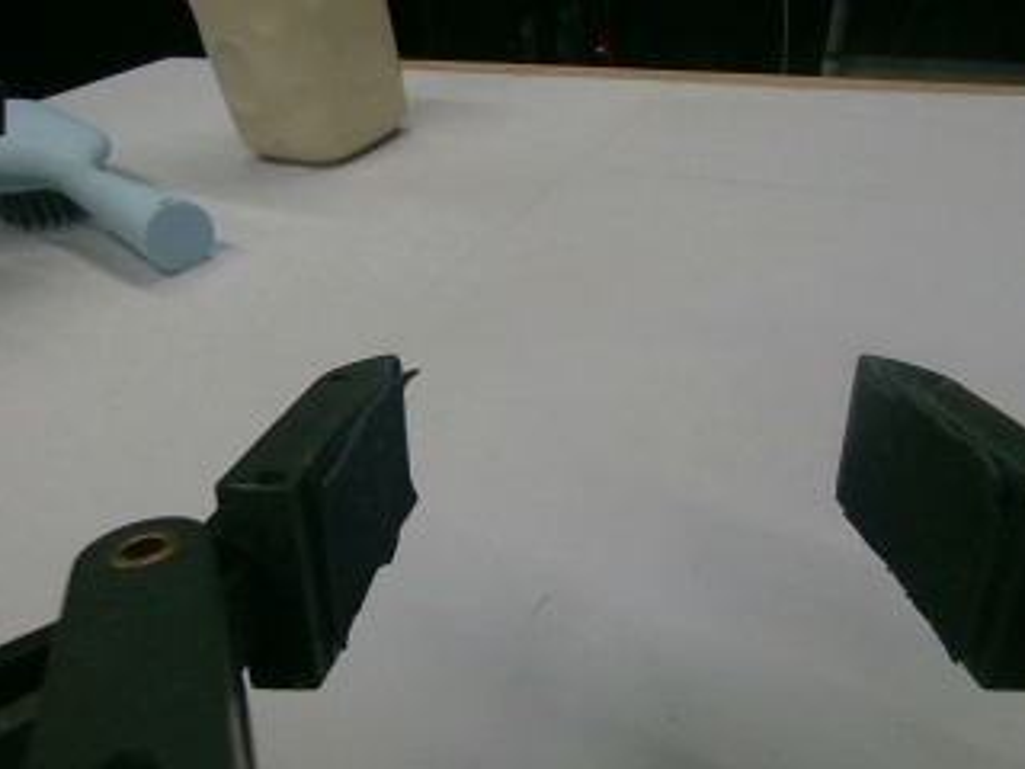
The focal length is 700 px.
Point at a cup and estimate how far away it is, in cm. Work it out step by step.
Location: (302, 56)
Edges: (219, 81), (401, 81)
Apparent size = 401 - 219 = 182 px
True size: about 9.6 cm
Depth = focal length * true size / apparent size = 700 * 9.6 / 182 = 36.9 cm
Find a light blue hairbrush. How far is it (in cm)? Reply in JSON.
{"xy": [33, 184], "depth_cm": 32.9}
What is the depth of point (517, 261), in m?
0.280
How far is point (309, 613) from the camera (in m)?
0.070
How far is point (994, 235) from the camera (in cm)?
26.8
